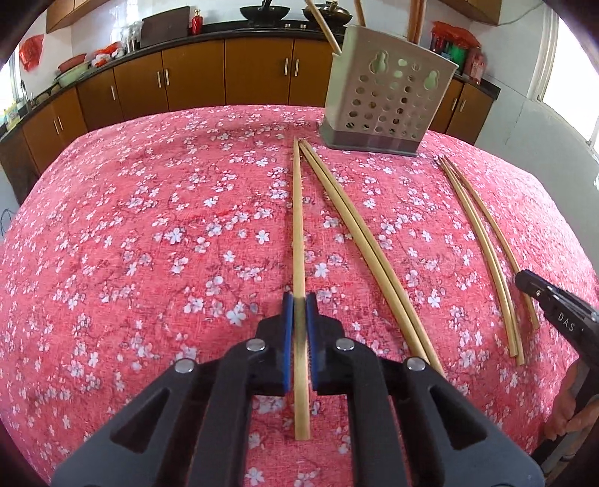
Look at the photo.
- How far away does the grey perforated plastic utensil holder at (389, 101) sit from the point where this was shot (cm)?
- About 19.6 cm.
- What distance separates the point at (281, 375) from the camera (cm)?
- 6.1 cm or so.
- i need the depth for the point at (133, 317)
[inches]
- 4.3 in, roughly.
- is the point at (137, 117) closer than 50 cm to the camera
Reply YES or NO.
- NO.
